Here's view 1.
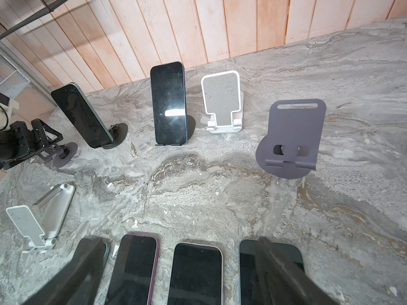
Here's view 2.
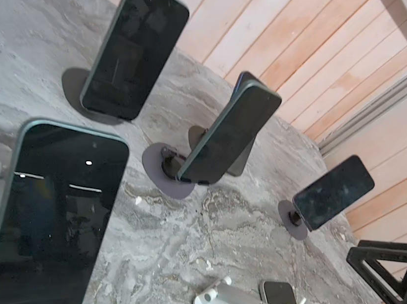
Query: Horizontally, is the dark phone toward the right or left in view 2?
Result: right
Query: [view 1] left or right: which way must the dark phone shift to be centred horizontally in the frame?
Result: right
